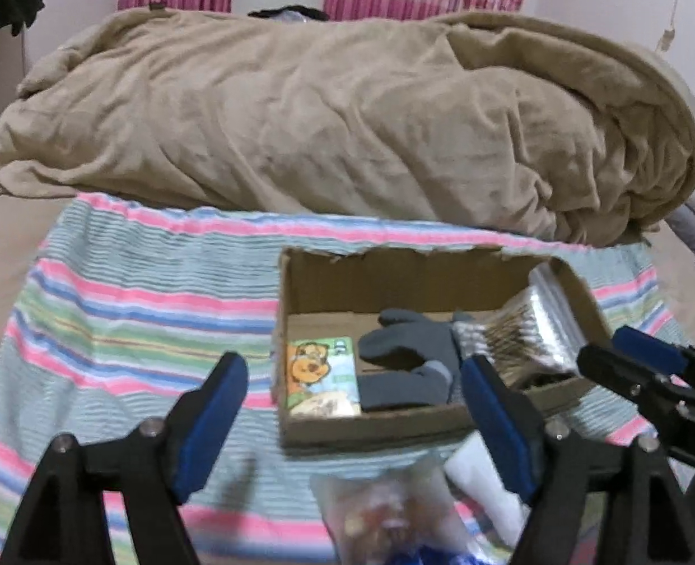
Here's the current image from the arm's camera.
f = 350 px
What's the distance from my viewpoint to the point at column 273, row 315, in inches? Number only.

11.0

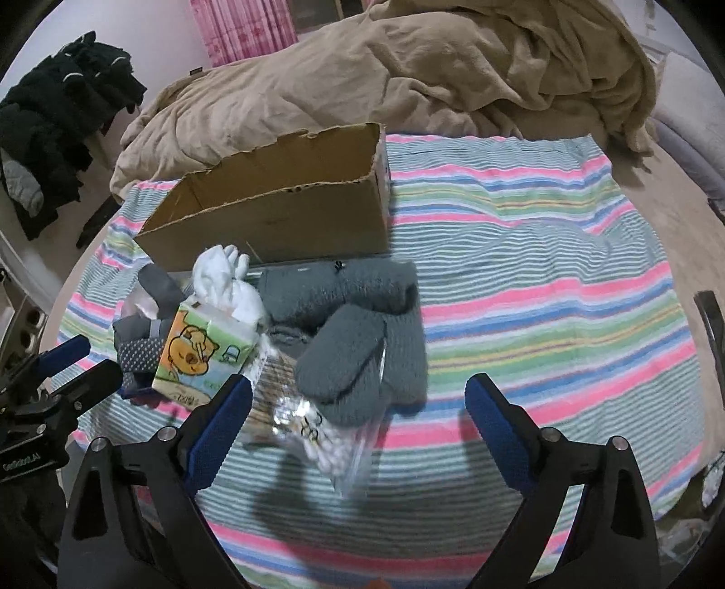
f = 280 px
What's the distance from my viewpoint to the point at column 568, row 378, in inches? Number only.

5.3

